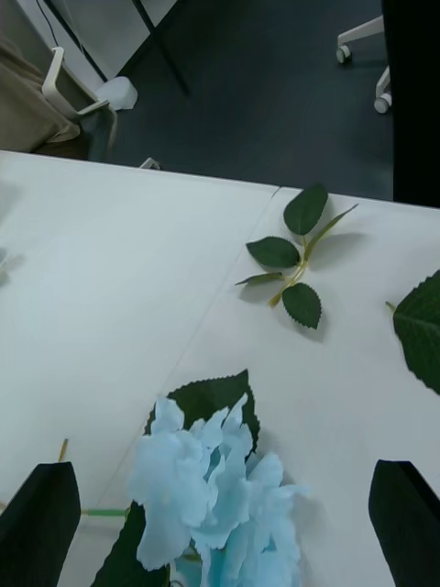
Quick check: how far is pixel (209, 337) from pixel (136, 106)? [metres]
2.195 metres.
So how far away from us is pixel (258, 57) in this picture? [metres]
1.796 metres.
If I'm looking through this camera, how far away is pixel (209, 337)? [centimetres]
33.0 centimetres.
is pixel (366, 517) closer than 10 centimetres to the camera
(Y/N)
N.
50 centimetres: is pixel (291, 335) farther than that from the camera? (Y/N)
N.
